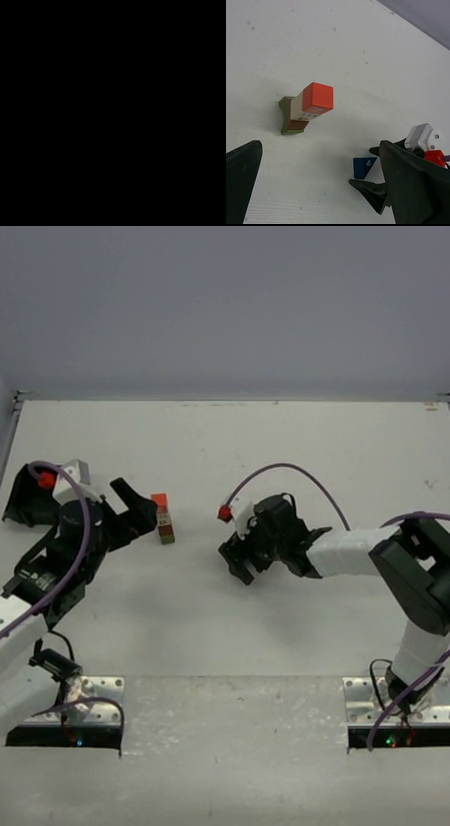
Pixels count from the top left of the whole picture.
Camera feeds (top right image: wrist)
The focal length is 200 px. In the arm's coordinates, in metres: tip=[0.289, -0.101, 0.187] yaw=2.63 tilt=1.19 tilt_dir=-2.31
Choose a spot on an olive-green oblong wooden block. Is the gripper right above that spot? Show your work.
Olive-green oblong wooden block: at (286, 118)
Where the gripper would land: (263, 166)
Error right in the picture ≈ 0.022 m
Error up in the picture ≈ 0.074 m
Picture right, in the arm's axes = (cos(yaw), sin(yaw)) = (cos(2.63), sin(2.63)) = (-0.872, 0.490)
Picture up, in the arm's axes = (-sin(yaw), cos(yaw)) = (-0.490, -0.872)
Move = error right × picture right + error up × picture up = 0.022 × (-0.872, 0.490) + 0.074 × (-0.490, -0.872) = (-0.055, -0.054) m
Target = tip + move = (0.289, -0.101) + (-0.055, -0.054) = (0.234, -0.155) m
Length of the move = √((-0.055)² + (-0.054)²) = 0.077 m
Lined up (within 0.02 m)? 0.077 ≥ 0.02, so no
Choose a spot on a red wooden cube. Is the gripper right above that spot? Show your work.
Red wooden cube: at (317, 96)
Where the gripper would land: (263, 166)
Error right in the picture ≈ 0.028 m
Error up in the picture ≈ 0.075 m
Picture right, in the arm's axes = (cos(yaw), sin(yaw)) = (cos(2.63), sin(2.63)) = (-0.872, 0.490)
Picture up, in the arm's axes = (-sin(yaw), cos(yaw)) = (-0.490, -0.872)
Move = error right × picture right + error up × picture up = 0.028 × (-0.872, 0.490) + 0.075 × (-0.490, -0.872) = (-0.061, -0.052) m
Target = tip + move = (0.289, -0.101) + (-0.061, -0.052) = (0.228, -0.153) m
Length of the move = √((-0.061)² + (-0.052)²) = 0.080 m
Lined up (within 0.02 m)? 0.080 ≥ 0.02, so no
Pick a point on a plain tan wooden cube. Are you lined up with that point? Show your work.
Plain tan wooden cube: at (297, 106)
Where the gripper would land: (263, 166)
Error right in the picture ≈ 0.020 m
Error up in the picture ≈ 0.077 m
Picture right, in the arm's axes = (cos(yaw), sin(yaw)) = (cos(2.63), sin(2.63)) = (-0.872, 0.490)
Picture up, in the arm's axes = (-sin(yaw), cos(yaw)) = (-0.490, -0.872)
Move = error right × picture right + error up × picture up = 0.020 × (-0.872, 0.490) + 0.077 × (-0.490, -0.872) = (-0.055, -0.057) m
Target = tip + move = (0.289, -0.101) + (-0.055, -0.057) = (0.234, -0.158) m
Length of the move = √((-0.055)² + (-0.057)²) = 0.079 m
Lined up (within 0.02 m)? 0.079 ≥ 0.02, so no
